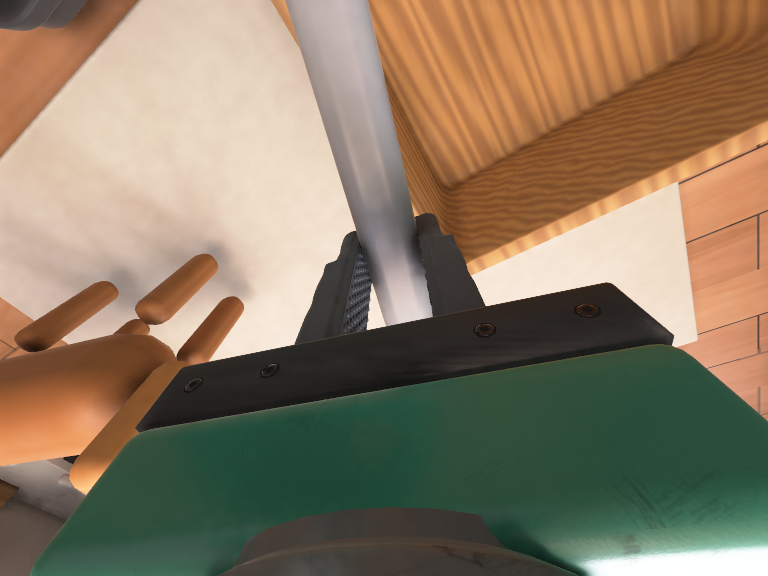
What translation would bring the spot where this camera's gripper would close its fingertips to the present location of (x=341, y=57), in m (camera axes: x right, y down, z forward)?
(-0.021, -0.059, -0.066)

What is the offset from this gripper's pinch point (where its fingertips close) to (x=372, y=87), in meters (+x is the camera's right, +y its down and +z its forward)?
(-0.010, -0.051, -0.060)

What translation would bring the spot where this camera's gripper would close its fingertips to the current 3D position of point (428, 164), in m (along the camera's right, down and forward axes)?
(0.068, -0.178, 0.341)

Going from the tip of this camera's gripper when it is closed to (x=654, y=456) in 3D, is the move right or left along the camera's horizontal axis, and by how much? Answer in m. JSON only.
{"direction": "right", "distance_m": 0.028}

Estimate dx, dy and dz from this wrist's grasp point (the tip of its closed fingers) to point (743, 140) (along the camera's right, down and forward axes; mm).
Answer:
(342, -116, 122)

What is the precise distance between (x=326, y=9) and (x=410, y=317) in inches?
5.28

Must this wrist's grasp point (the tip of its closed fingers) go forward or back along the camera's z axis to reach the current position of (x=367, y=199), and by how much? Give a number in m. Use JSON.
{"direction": "back", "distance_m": 0.041}

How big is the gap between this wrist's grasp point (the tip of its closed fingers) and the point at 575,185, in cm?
31.2

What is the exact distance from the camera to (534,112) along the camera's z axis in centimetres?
48.4

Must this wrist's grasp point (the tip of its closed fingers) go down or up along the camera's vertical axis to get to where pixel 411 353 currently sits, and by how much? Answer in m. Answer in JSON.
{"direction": "down", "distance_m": 0.041}

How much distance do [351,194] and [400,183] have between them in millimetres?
23

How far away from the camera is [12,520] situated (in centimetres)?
123.3

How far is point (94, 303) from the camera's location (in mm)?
602

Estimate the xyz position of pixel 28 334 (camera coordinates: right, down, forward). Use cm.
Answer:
(-56.8, 7.4, 50.5)

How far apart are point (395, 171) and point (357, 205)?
0.074 feet

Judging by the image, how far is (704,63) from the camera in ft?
1.324

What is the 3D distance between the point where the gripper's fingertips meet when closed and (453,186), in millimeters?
405

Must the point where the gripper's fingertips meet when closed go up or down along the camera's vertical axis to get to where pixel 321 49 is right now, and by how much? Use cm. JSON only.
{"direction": "up", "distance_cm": 6.2}

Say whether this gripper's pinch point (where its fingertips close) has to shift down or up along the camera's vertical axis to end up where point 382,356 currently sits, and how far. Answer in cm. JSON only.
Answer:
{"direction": "down", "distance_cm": 4.2}

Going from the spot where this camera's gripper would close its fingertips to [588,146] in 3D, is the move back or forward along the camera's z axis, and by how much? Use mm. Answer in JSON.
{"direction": "forward", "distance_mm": 233}
